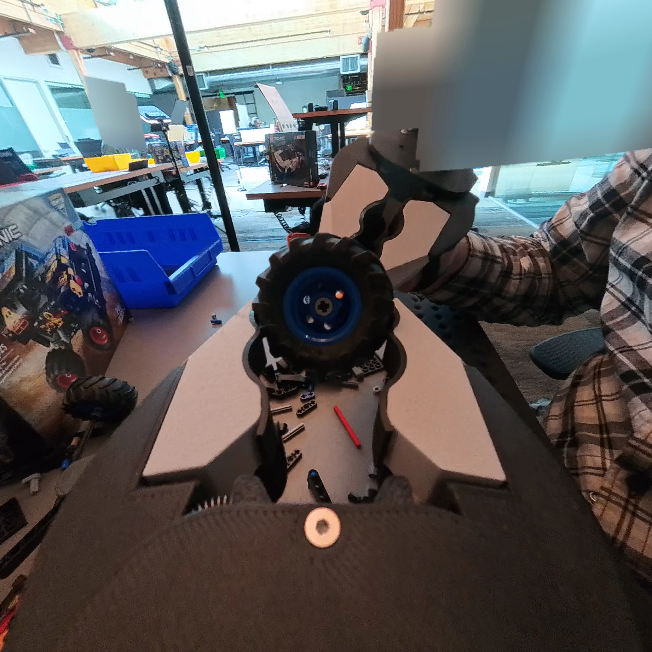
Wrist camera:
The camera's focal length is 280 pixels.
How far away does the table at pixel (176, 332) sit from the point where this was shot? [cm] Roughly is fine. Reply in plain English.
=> The table at pixel (176, 332) sits 41 cm from the camera.
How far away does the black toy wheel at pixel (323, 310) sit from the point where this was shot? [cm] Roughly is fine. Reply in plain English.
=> The black toy wheel at pixel (323, 310) sits 11 cm from the camera.
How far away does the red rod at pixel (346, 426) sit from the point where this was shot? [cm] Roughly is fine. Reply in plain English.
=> The red rod at pixel (346, 426) sits 26 cm from the camera.
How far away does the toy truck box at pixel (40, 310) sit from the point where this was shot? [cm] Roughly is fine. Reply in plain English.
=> The toy truck box at pixel (40, 310) sits 26 cm from the camera.
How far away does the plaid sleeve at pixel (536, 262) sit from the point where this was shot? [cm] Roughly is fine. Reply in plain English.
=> The plaid sleeve at pixel (536, 262) sits 33 cm from the camera.
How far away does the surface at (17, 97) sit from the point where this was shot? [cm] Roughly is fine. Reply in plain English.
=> The surface at (17, 97) sits 486 cm from the camera.
